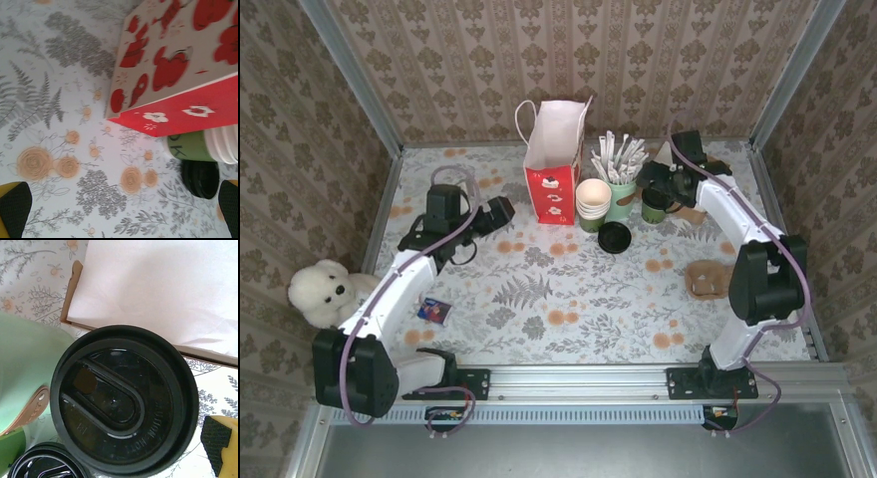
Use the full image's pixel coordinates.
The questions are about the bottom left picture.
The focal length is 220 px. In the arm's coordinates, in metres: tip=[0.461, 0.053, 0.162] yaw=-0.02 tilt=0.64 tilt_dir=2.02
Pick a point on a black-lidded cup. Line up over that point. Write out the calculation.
Black-lidded cup: pixel (123, 397)
Where the gripper would land: (110, 415)
Gap right in the picture ≈ 0.007 m
Gap up in the picture ≈ 0.010 m
Picture right, in the arm's axes = (cos(yaw), sin(yaw)) = (cos(-0.02), sin(-0.02)) = (1.000, -0.020)
Picture up, in the arm's axes = (-sin(yaw), cos(yaw)) = (0.020, 1.000)
Move = gap right · picture right + gap up · picture up = 0.007 · (1.000, -0.020) + 0.010 · (0.020, 1.000) = (0.007, 0.010) m
Goal = tip + move = (0.461, 0.053) + (0.007, 0.010) = (0.468, 0.063) m
Distance to move = √(0.007² + 0.010²) = 0.012 m
Already lined up (within 0.02 m)? 0.012 < 0.02, so yes
